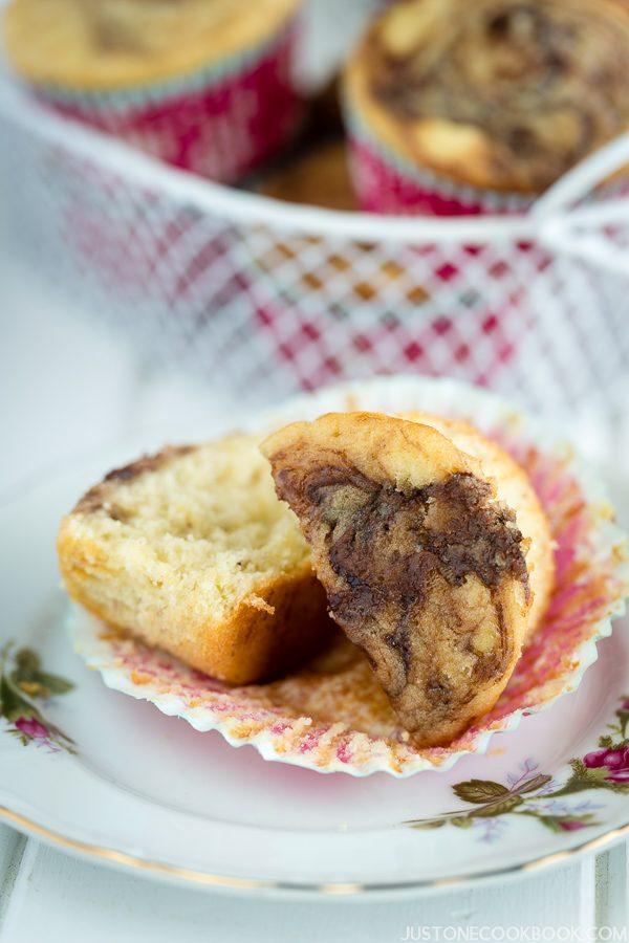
Estimate how far the pink paper cupcake liner at (201, 111) lies from the baked muffin at (419, 554) in the physical scene.
Around 22.0 cm

The pink paper cupcake liner at (201, 111) vs the baked muffin at (419, 554): how much deeper into the scene is the first?
Around 18.0 cm

camera to point (370, 305) distance pls
Around 43.4 cm

Please tell me the depth of point (182, 536) as seen from the camera.
Around 33.2 cm

